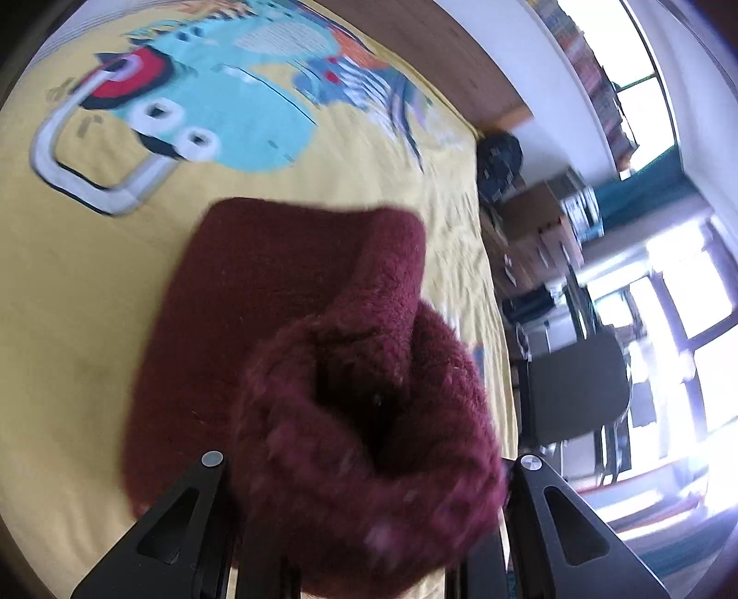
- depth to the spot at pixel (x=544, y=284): 149 cm
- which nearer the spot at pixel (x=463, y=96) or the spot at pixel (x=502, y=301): the spot at pixel (x=463, y=96)
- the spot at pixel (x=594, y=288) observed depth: 159 cm
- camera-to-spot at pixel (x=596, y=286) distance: 159 cm
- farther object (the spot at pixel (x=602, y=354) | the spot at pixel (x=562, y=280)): the spot at pixel (x=562, y=280)
